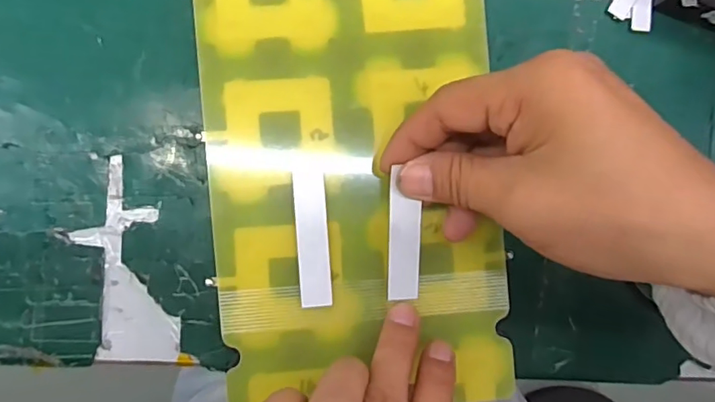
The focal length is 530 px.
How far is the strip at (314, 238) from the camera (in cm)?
25.1
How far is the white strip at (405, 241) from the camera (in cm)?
24.5
